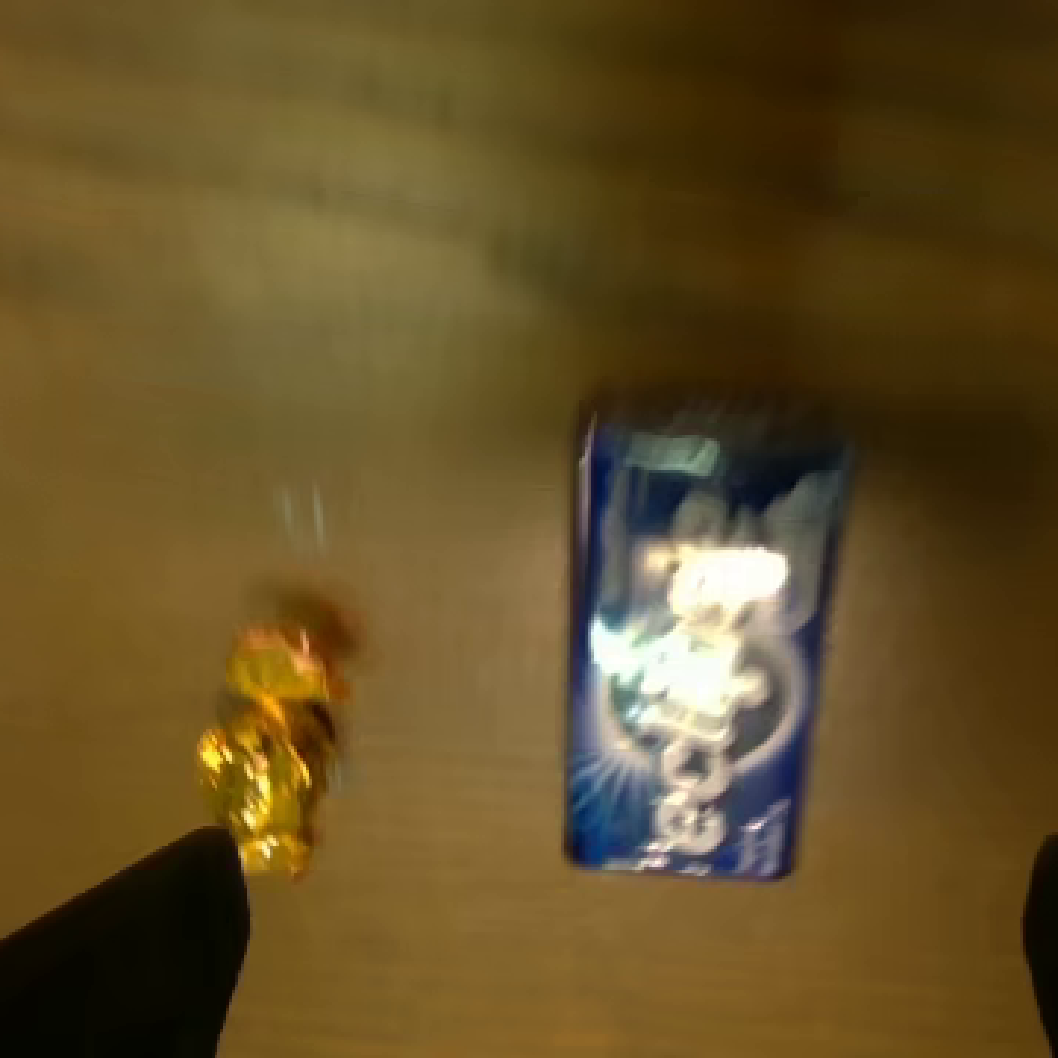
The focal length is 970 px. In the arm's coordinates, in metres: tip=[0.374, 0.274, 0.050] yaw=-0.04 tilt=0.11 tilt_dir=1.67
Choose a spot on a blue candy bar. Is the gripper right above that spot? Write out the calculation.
Blue candy bar: at (709, 639)
Going straight down, the gripper lands at: (656, 639)
Gap right in the picture ≈ 0.008 m
Gap up in the picture ≈ 0.000 m
Picture right, in the arm's axes = (cos(yaw), sin(yaw)) = (cos(-0.04), sin(-0.04)) = (0.999, -0.040)
Picture up, in the arm's axes = (-sin(yaw), cos(yaw)) = (0.040, 0.999)
Move = gap right × picture right + gap up × picture up = 0.008 × (0.999, -0.040) + 0.000 × (0.040, 0.999) = (0.008, 0.000) m
New position = tip + move = (0.374, 0.274) + (0.008, 0.000) = (0.382, 0.274) m
Distance to move = √(0.008² + 0.000²) = 0.008 m
Lined up (within 0.02 m)? 0.008 < 0.02, so yes
